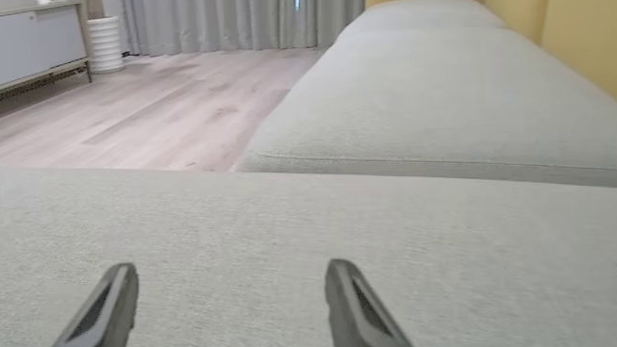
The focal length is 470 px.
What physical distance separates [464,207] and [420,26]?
4.354 ft

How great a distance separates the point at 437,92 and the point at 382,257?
52.9 cm

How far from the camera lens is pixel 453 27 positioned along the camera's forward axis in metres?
1.479

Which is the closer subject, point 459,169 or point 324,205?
point 324,205

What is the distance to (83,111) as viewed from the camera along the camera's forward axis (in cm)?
231.5

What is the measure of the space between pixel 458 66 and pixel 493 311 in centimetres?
77.0

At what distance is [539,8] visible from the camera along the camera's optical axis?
1565mm

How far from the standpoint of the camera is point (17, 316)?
25.4 cm

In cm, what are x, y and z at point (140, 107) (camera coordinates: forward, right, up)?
(232.6, -85.3, 33.9)

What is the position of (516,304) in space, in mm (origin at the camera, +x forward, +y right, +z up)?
(271, 114, -73)

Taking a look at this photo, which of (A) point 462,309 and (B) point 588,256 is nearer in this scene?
(A) point 462,309

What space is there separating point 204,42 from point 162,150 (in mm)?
2406

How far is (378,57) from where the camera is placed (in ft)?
3.617

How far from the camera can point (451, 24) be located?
1608 mm

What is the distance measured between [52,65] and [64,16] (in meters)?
0.326

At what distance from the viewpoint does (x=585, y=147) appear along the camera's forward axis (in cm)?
61.9

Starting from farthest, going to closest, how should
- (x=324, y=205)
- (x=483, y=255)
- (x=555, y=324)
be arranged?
1. (x=324, y=205)
2. (x=483, y=255)
3. (x=555, y=324)

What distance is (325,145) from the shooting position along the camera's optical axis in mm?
658

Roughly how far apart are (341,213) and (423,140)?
0.305 metres

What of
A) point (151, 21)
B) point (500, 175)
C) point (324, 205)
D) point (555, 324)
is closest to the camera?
point (555, 324)

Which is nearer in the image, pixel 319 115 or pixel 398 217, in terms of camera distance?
pixel 398 217

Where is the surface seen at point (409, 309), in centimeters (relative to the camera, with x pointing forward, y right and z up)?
(26.4, 5.6, -7.6)

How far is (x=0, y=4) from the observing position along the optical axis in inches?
103.82
